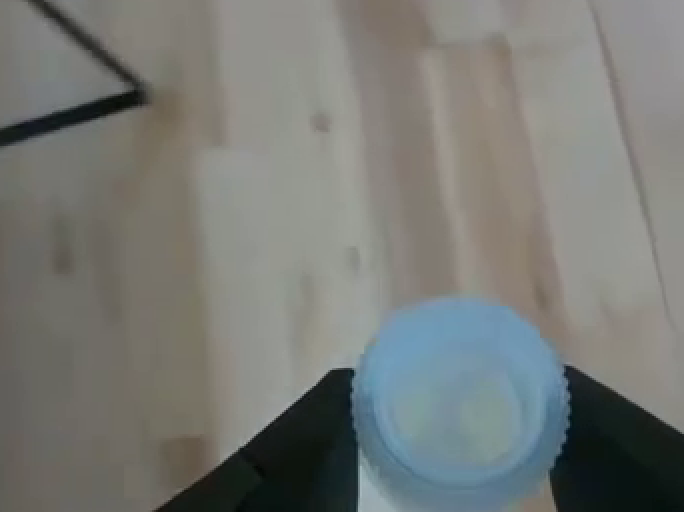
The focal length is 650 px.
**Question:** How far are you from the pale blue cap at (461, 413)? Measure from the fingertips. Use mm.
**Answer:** 23 millimetres from the fingertips.

